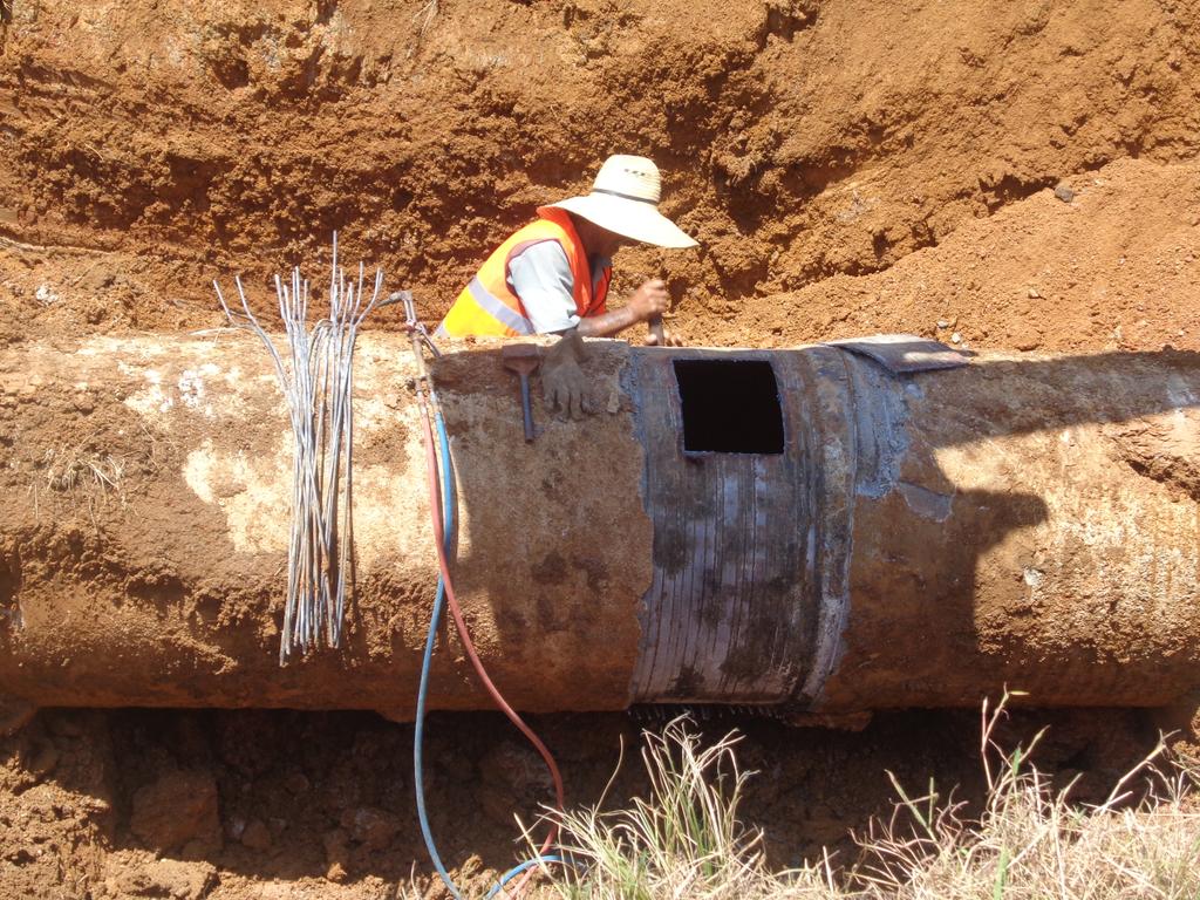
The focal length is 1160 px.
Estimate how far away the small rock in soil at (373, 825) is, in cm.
412.9
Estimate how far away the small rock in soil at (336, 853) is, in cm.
404.7
